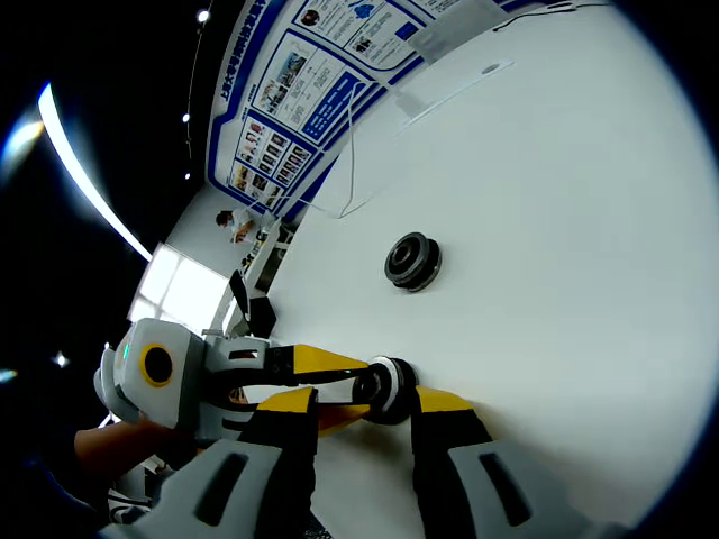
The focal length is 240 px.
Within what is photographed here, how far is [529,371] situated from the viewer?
3.16 inches

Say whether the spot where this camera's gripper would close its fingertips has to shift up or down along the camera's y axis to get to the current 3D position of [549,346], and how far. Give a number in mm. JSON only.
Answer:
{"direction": "up", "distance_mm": 32}

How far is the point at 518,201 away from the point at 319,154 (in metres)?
2.902

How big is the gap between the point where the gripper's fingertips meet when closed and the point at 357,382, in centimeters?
1.6

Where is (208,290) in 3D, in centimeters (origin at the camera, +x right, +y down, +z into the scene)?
(-256.3, 18.7, 331.6)

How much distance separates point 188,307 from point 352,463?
4.125 m

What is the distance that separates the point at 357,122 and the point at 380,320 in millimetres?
2449

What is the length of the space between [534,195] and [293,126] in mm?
2841

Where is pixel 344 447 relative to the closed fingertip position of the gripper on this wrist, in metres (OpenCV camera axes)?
(-0.018, 0.062, 0.017)

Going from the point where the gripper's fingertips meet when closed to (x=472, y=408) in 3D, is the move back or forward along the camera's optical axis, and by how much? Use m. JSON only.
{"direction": "back", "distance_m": 0.037}

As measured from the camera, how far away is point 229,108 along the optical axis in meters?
1.991

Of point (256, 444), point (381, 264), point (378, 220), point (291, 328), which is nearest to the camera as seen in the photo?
point (256, 444)

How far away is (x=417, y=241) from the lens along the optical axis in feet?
0.537

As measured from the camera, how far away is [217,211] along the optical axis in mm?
3546

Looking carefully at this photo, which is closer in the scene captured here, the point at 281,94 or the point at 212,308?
the point at 281,94

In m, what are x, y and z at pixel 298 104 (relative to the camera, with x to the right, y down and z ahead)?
(-0.689, -1.822, 1.933)

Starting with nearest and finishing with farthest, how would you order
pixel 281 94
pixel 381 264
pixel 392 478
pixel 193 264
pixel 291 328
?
pixel 392 478
pixel 381 264
pixel 291 328
pixel 281 94
pixel 193 264

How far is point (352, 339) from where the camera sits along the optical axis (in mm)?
206

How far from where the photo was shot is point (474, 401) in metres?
0.095

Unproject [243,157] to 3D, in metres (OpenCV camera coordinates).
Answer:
(-1.742, -1.749, 2.789)

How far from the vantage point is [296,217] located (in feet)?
12.346

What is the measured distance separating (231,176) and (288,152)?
1366mm

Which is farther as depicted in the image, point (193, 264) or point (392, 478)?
point (193, 264)

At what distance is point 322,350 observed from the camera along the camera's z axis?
0.141m

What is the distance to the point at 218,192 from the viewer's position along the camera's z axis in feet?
11.786

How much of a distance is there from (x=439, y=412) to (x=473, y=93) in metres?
0.388

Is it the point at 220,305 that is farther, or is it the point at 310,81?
the point at 220,305
